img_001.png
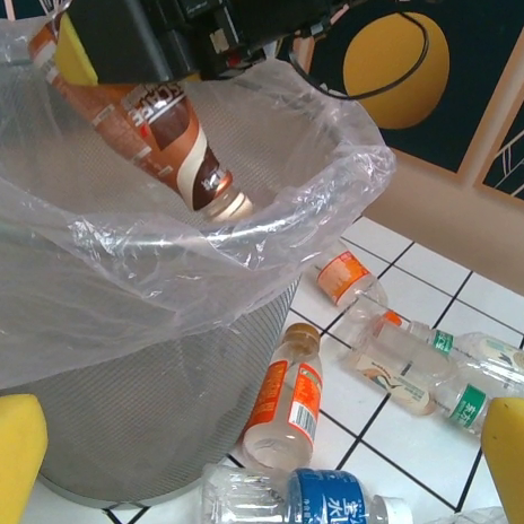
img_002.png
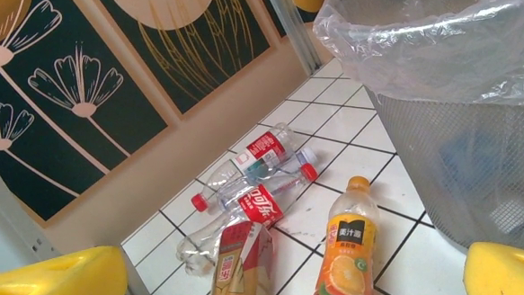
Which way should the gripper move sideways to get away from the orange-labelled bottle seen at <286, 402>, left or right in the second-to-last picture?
left

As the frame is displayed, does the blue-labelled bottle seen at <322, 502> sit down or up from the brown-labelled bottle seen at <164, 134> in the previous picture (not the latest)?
down

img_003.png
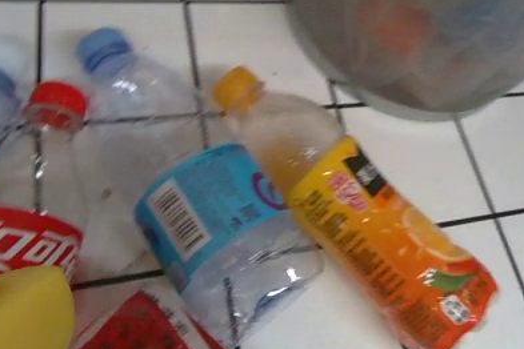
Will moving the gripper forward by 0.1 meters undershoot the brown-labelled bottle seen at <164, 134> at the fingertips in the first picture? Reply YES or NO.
YES

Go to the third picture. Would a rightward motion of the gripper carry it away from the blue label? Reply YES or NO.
YES

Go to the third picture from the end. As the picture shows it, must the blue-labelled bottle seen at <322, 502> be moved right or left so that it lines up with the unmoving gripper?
left

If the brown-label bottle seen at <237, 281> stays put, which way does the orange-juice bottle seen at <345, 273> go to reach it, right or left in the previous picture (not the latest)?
left

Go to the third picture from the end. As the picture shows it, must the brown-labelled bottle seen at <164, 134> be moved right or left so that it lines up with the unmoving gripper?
right

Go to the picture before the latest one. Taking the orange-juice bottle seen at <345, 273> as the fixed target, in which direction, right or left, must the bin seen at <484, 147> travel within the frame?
left

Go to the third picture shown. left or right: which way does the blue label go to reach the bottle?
right

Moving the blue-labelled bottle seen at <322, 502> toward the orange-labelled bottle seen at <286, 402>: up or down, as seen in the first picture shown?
up

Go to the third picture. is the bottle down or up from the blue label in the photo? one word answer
down

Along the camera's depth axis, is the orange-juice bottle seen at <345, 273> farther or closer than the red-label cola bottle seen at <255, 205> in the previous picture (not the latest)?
closer

